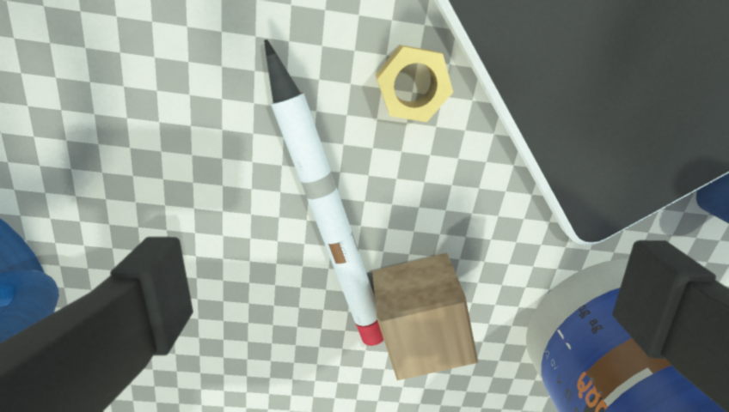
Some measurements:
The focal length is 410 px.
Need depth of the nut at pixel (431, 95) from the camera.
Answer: approximately 12.1 cm
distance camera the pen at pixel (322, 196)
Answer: approximately 13.0 cm
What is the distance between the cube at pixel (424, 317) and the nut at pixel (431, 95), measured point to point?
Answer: approximately 6.8 cm
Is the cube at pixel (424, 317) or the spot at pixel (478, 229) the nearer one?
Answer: the cube at pixel (424, 317)
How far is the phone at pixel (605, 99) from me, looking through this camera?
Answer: approximately 12.3 cm
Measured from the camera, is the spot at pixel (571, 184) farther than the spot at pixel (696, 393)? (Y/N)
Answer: Y
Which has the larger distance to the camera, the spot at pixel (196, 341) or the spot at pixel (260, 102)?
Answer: the spot at pixel (196, 341)
